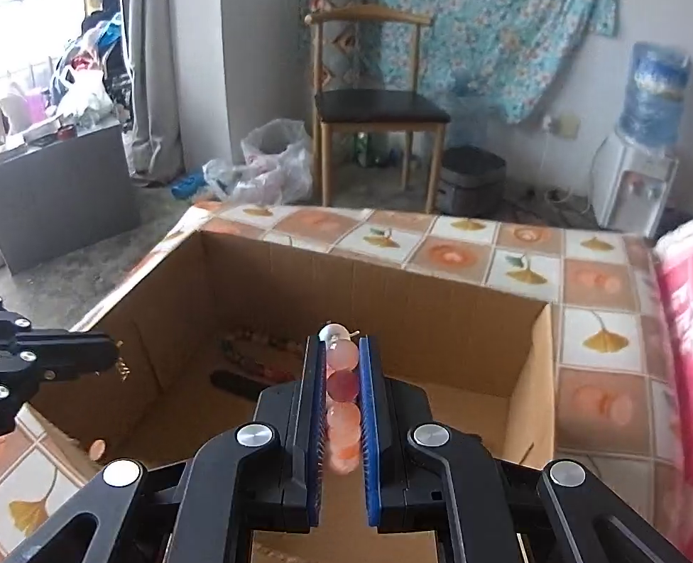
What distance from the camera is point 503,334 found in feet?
1.029

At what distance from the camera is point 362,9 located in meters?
1.274

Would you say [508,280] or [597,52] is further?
[597,52]

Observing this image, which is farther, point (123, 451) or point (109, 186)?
point (109, 186)

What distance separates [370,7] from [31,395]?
151.0 centimetres

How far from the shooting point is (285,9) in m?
1.612

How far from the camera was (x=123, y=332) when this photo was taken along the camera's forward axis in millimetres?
301

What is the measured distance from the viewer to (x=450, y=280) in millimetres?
305

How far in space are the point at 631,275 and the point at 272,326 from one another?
1.424ft

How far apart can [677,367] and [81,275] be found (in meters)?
1.496

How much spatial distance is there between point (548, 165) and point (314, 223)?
4.777 ft

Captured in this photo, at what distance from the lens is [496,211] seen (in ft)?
5.108

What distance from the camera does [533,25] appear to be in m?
1.369

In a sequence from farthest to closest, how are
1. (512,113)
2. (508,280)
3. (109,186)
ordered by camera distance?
(512,113) → (109,186) → (508,280)

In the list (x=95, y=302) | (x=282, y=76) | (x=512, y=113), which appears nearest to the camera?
(x=95, y=302)

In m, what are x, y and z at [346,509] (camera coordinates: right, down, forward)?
(0.000, 0.158, 0.274)

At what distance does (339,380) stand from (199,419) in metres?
0.256

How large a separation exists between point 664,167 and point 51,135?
7.016ft

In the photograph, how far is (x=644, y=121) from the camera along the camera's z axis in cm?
122.4

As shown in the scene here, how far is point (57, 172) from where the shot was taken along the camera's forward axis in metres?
1.151

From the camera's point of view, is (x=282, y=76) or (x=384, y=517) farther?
(x=282, y=76)

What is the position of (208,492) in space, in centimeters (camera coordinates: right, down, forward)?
(-2.3, 3.5, 6.4)

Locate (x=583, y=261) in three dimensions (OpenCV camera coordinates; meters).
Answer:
(0.302, -0.020, 0.500)
